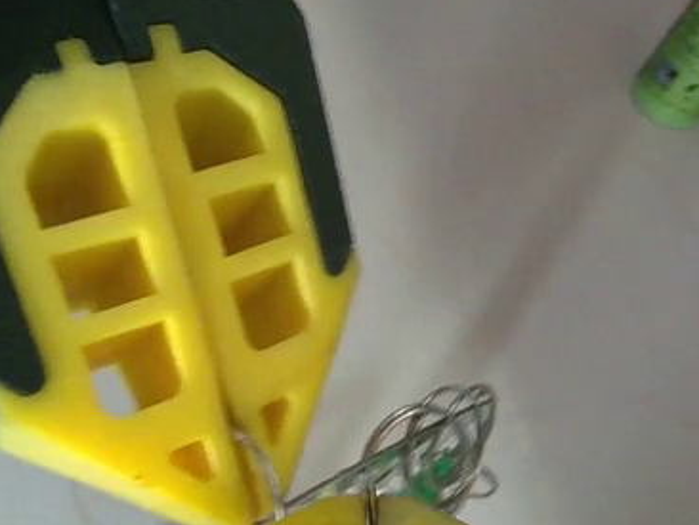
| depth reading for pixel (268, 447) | 0.10 m. |
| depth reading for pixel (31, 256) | 0.08 m. |
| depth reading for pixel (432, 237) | 0.39 m. |
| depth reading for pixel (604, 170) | 0.44 m. |
